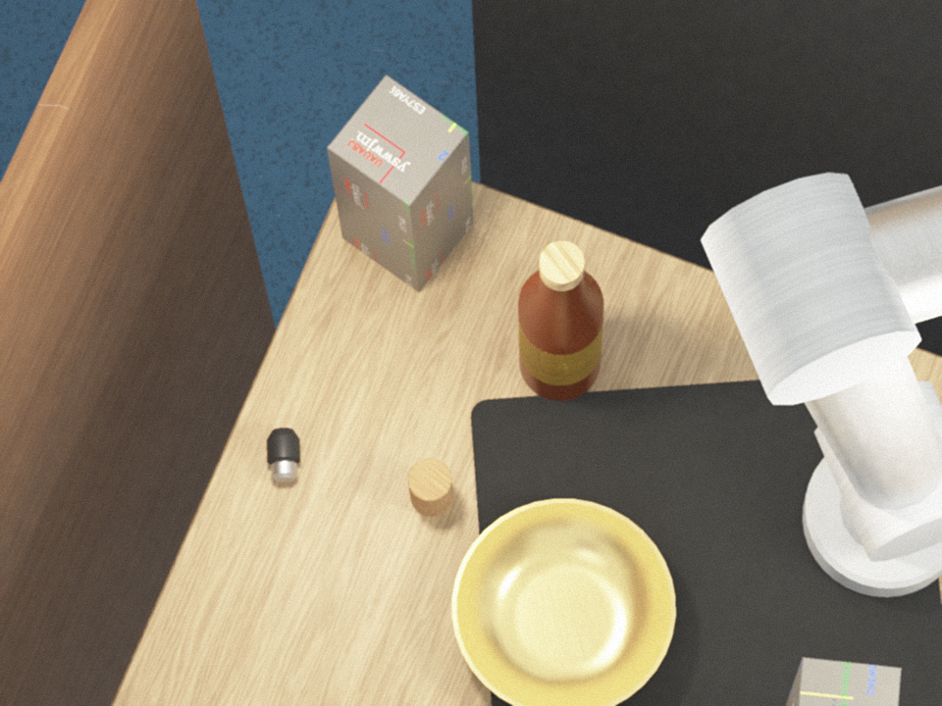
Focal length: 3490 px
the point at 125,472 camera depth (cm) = 287
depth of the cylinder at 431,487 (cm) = 249
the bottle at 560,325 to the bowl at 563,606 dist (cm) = 23
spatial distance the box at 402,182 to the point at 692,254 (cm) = 95
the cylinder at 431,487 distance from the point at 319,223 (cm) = 110
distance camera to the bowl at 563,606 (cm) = 251
